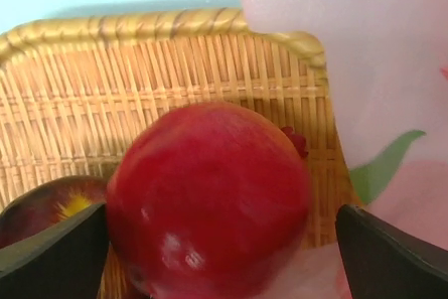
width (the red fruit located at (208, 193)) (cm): 5.9
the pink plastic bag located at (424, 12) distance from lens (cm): 15.1
